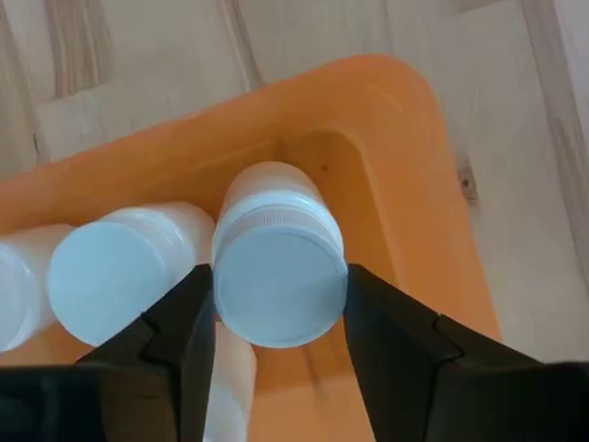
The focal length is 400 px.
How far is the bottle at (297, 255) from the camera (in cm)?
10.0
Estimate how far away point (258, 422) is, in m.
0.183
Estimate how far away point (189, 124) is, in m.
0.173
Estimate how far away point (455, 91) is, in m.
0.161
